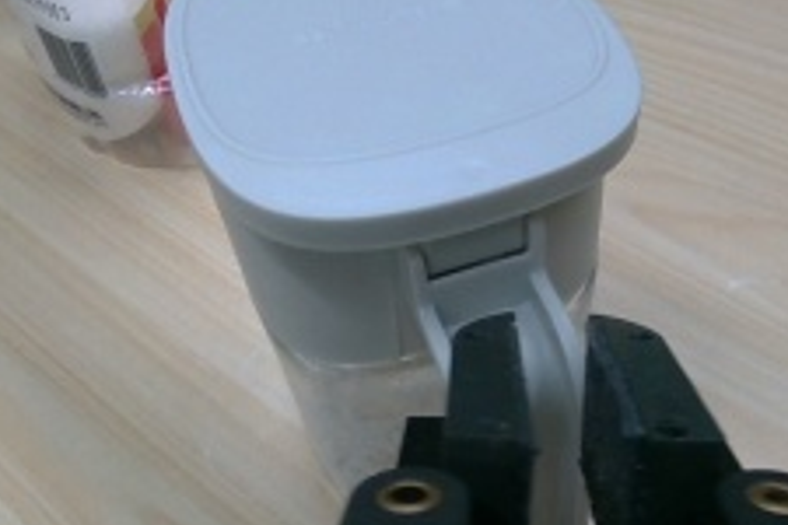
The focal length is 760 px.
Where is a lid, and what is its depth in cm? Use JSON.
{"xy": [408, 85], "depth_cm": 12.1}
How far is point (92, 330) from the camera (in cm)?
23.9
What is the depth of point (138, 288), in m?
0.250
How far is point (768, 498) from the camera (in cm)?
7.2
